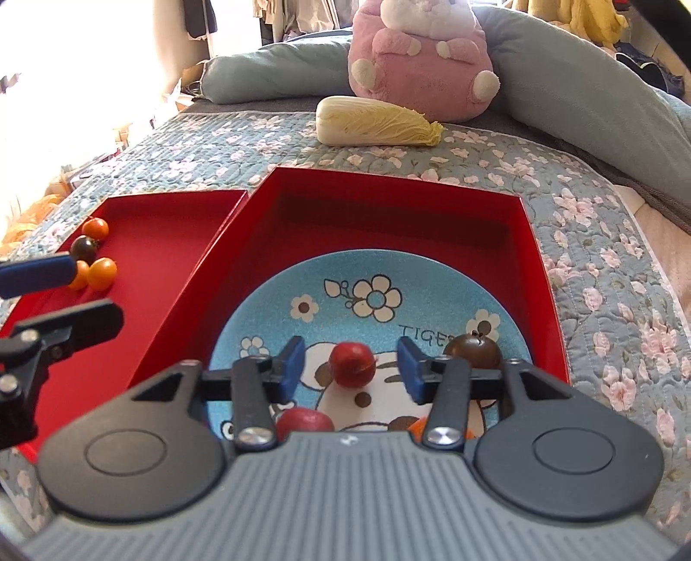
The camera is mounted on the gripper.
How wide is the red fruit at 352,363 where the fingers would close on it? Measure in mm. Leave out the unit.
28
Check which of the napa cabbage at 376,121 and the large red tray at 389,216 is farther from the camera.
napa cabbage
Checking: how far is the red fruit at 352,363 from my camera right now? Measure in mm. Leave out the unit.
174
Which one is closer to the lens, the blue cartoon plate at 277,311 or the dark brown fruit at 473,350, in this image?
dark brown fruit
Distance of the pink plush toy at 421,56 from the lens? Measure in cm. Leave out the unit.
50.5
